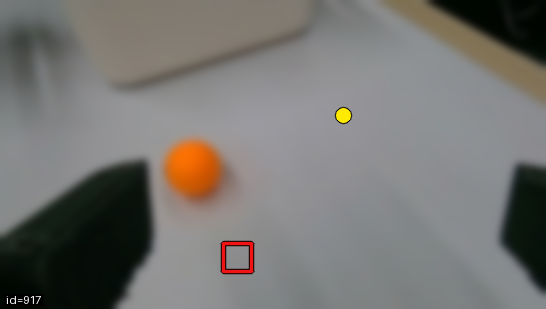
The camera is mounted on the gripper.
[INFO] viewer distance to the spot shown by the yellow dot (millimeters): 323
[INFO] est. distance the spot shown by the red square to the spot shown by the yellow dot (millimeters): 159
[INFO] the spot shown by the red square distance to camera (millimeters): 238
